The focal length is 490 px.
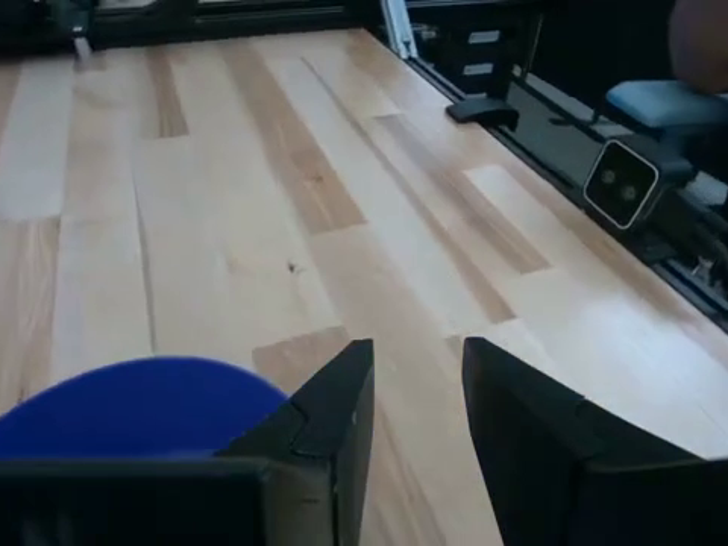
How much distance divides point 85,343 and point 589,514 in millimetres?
240

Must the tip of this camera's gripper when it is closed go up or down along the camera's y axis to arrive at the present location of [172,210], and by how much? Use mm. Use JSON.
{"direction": "up", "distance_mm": 60}

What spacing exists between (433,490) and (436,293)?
0.108m

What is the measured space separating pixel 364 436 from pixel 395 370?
0.147m

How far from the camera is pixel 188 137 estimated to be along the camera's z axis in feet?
1.272

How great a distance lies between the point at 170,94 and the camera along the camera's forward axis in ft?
1.463

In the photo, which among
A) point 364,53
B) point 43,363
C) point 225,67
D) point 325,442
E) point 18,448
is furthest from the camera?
point 364,53

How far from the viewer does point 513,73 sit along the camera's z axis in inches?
27.84

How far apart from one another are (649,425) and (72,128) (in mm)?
441

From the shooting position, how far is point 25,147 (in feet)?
1.213

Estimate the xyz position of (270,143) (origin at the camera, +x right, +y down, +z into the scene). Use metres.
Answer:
(-0.072, -0.101, 0.385)

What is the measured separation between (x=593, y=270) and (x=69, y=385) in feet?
0.865

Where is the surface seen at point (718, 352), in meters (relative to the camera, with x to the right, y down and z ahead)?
(0.178, 0.040, 0.238)

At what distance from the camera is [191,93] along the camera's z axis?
0.450 m

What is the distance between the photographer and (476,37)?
653 mm

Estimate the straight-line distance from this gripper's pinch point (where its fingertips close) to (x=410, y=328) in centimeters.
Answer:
13.9

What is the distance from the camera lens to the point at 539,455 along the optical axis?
0.224 feet

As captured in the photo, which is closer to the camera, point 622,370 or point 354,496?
point 354,496

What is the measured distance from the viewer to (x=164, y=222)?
307 mm

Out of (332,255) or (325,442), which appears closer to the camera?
(325,442)

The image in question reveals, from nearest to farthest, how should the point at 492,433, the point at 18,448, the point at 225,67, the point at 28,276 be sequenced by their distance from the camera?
the point at 492,433
the point at 18,448
the point at 28,276
the point at 225,67

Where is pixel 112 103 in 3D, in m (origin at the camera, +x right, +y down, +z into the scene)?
(-0.217, -0.146, 0.429)

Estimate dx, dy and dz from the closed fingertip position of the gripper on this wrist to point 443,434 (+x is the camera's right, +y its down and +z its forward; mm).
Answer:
(20, 48, 95)

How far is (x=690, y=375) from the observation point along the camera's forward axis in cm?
22.8

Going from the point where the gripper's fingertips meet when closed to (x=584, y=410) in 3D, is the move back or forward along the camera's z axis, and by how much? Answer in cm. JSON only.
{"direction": "back", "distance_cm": 3.9}

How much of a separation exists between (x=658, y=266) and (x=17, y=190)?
40.9 centimetres

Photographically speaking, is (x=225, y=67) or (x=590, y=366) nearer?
(x=590, y=366)
